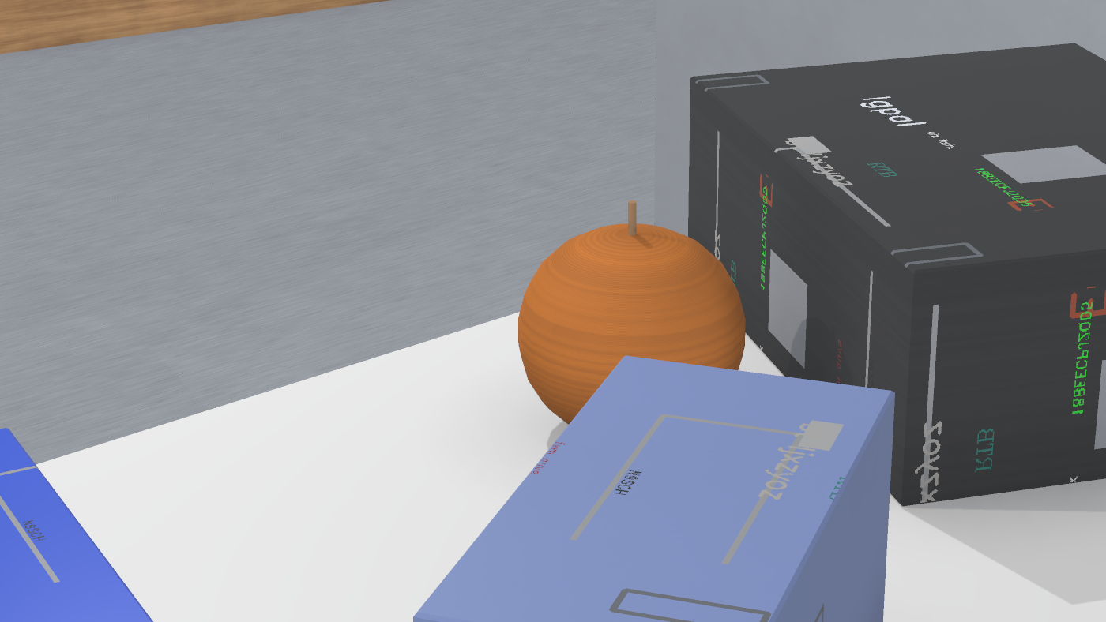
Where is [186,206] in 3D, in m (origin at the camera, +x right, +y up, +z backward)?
(-0.520, 0.149, -3.337)

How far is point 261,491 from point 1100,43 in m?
0.904

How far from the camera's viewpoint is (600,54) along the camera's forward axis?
13.227ft

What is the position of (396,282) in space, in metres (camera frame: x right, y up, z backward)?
(-0.204, 0.038, -3.061)

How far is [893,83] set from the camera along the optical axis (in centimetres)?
80.6

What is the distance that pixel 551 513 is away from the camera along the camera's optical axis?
0.506m

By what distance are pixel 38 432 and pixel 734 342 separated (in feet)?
6.747

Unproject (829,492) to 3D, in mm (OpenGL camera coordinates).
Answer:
(60, -40, -514)

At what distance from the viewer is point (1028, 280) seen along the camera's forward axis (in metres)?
0.654

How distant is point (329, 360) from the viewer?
2827mm

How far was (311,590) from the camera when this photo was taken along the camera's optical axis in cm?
62.9

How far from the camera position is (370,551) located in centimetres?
64.9

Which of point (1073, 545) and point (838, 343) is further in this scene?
point (838, 343)

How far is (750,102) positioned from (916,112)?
55mm

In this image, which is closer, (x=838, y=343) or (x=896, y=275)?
(x=896, y=275)

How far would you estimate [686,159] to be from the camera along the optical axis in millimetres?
1787

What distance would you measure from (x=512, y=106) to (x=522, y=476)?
3.092 metres

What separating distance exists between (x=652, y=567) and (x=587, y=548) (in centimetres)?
1.6

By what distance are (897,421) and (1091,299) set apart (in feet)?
0.211

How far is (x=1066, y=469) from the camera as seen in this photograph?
68.1 cm
